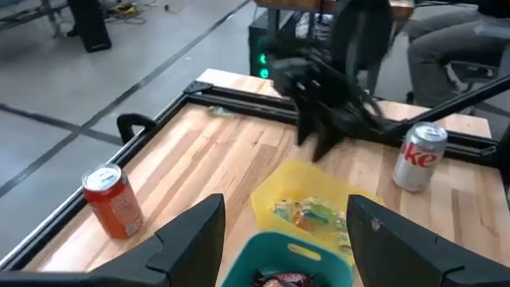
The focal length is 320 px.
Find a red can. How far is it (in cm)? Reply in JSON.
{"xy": [108, 191], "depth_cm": 45.8}
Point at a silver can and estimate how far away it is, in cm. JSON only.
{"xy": [423, 146], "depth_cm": 53.2}
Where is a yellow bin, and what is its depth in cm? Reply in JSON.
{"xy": [296, 181], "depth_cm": 58.4}
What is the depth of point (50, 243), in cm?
52.9
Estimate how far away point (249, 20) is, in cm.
372.8
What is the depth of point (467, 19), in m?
1.711
